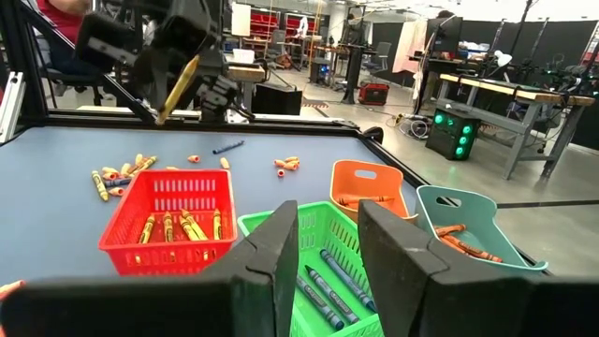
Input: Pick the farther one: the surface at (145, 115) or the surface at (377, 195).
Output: The surface at (145, 115).
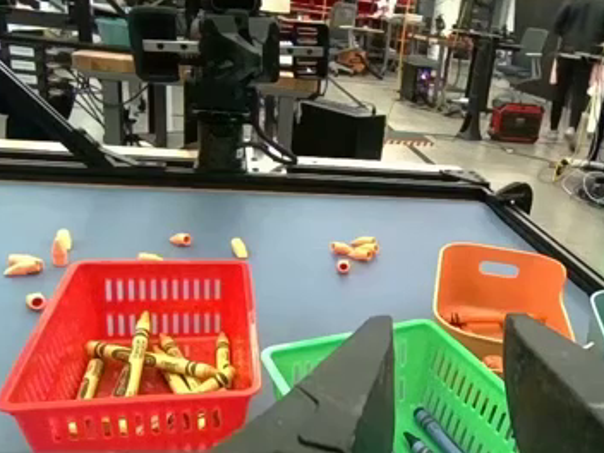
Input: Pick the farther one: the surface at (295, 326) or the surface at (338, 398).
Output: The surface at (295, 326).
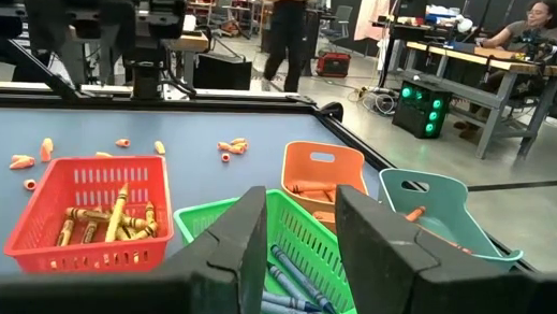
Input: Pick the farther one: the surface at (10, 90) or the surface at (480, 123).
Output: The surface at (480, 123).
